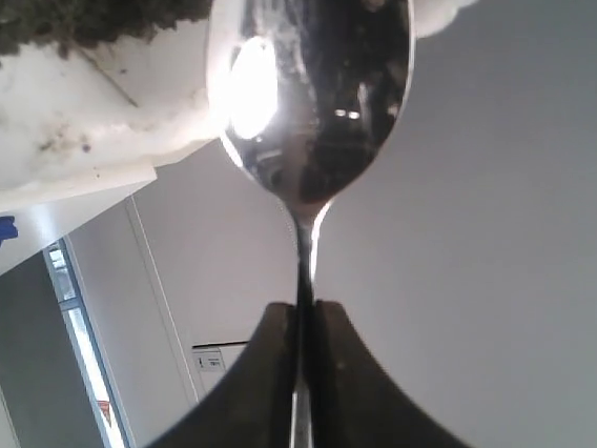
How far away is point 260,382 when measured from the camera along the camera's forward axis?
0.273 feet

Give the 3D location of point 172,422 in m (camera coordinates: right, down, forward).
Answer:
(-0.406, 0.640, 1.727)

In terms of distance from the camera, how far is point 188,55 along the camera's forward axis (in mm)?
129

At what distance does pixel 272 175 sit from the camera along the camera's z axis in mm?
107

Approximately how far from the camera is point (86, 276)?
180.4 cm

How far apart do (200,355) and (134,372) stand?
0.44m

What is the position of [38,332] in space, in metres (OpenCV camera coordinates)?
(-1.115, 0.465, 2.286)

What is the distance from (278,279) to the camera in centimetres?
114.9

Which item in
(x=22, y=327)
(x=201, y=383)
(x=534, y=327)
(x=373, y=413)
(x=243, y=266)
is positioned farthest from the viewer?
(x=22, y=327)

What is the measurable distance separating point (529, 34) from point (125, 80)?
0.60 meters

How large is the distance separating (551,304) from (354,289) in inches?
12.77

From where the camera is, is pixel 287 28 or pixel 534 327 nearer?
pixel 287 28

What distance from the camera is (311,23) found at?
0.324 feet

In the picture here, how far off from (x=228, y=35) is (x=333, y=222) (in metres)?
0.80

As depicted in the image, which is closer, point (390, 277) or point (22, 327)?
point (390, 277)

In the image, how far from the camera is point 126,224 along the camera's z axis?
1.52 metres

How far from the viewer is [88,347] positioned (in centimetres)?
199.8

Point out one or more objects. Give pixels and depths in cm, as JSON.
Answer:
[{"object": "shiny spoon bowl", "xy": [309, 76], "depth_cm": 10.2}, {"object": "soil", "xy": [77, 7], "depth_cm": 10.9}, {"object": "pot", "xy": [99, 107], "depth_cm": 12.4}]
